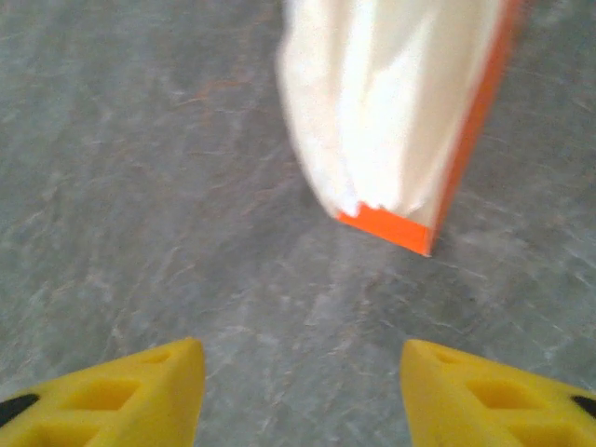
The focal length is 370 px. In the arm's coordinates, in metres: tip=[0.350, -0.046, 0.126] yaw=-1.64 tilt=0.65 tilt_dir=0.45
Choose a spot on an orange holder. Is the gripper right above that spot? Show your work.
Orange holder: at (391, 227)
Going straight down, the gripper lands at: (374, 304)
Error right in the image ≈ 0.010 m
Error up in the image ≈ 0.041 m
Image right, in the arm's axes = (cos(yaw), sin(yaw)) = (cos(-1.64), sin(-1.64)) = (-0.069, -0.998)
Image up, in the arm's axes = (-sin(yaw), cos(yaw)) = (0.998, -0.069)
Move = error right × image right + error up × image up = 0.010 × (-0.069, -0.998) + 0.041 × (0.998, -0.069) = (0.040, -0.013) m
New position = tip + move = (0.350, -0.046) + (0.040, -0.013) = (0.390, -0.059) m
Length of the move = √(0.040² + (-0.013)²) = 0.042 m
Lined up (within 0.02 m)? 0.042 ≥ 0.02, so no
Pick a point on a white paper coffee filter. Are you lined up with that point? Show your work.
White paper coffee filter: at (372, 101)
Going straight down, the gripper lands at: (374, 304)
Error right in the image ≈ 0.013 m
Error up in the image ≈ 0.082 m
Image right, in the arm's axes = (cos(yaw), sin(yaw)) = (cos(-1.64), sin(-1.64)) = (-0.069, -0.998)
Image up, in the arm's axes = (-sin(yaw), cos(yaw)) = (0.998, -0.069)
Move = error right × image right + error up × image up = 0.013 × (-0.069, -0.998) + 0.082 × (0.998, -0.069) = (0.081, -0.019) m
New position = tip + move = (0.350, -0.046) + (0.081, -0.019) = (0.431, -0.065) m
Length of the move = √(0.081² + (-0.019)²) = 0.083 m
Lined up (within 0.02 m)? 0.083 ≥ 0.02, so no
